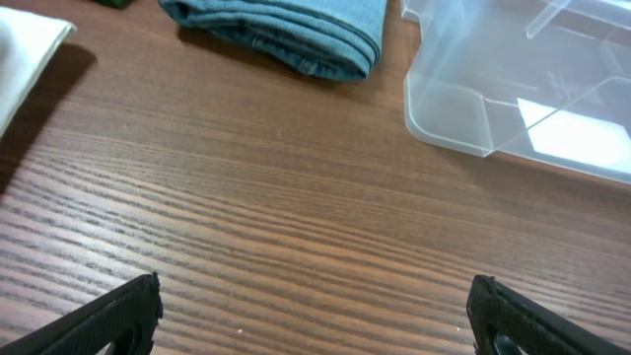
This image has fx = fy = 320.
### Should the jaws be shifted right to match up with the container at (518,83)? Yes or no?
Yes.

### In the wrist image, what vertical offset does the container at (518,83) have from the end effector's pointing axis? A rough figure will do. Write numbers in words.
Up: four centimetres.

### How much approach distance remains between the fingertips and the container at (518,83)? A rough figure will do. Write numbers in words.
Thirteen centimetres.

